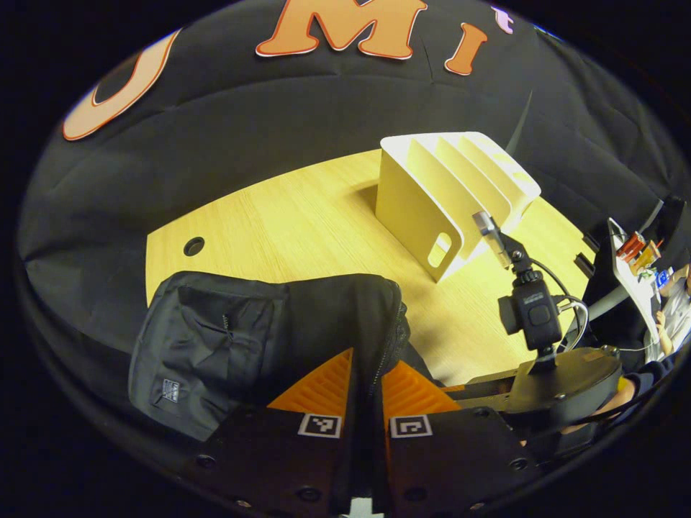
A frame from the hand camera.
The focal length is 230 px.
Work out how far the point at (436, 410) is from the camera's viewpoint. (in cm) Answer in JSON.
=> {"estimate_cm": 7}
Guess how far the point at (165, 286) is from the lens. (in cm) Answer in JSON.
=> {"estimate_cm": 28}
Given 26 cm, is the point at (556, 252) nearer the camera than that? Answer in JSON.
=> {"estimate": false}
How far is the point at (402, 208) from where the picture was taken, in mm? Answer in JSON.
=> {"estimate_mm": 391}
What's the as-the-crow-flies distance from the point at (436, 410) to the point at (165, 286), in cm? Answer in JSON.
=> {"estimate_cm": 39}
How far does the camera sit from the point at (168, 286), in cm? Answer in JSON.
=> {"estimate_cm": 28}
